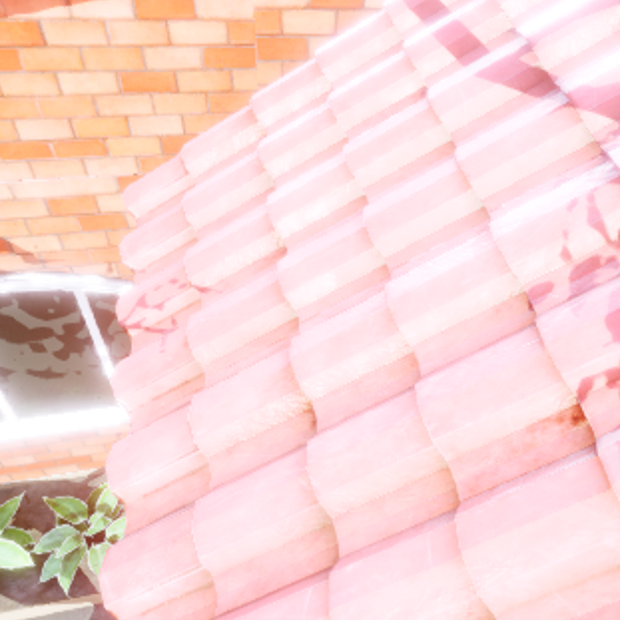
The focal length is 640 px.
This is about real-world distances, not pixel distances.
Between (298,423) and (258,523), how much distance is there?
1.08 feet

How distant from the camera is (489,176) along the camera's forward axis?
198 centimetres

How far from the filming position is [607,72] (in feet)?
6.02

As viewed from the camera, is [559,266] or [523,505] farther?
[559,266]

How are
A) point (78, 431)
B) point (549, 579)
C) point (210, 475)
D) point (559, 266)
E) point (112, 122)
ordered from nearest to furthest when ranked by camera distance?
point (549, 579) → point (559, 266) → point (210, 475) → point (112, 122) → point (78, 431)

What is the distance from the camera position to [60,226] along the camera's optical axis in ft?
12.2

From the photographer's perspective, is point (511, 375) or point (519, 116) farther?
point (519, 116)

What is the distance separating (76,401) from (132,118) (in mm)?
2514

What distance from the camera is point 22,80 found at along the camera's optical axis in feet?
10.0

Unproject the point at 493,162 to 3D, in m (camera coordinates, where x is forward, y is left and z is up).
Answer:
(1.98, -0.60, 0.48)

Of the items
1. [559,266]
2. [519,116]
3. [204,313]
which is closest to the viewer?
[559,266]

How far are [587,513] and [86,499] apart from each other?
16.3 feet

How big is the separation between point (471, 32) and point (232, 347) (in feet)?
4.97

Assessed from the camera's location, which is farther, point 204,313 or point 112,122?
point 112,122

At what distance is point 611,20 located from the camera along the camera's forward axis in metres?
2.00

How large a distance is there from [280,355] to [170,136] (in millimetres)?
1666

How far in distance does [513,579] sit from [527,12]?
199cm

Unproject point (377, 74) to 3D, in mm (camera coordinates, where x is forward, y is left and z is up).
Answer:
(2579, -291, 967)

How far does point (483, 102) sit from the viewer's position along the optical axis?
7.18 feet

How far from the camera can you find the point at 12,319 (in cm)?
427

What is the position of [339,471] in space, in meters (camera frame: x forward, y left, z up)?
(1.80, -0.10, -0.45)

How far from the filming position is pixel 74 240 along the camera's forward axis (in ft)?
12.5

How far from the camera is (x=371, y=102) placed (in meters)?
2.57
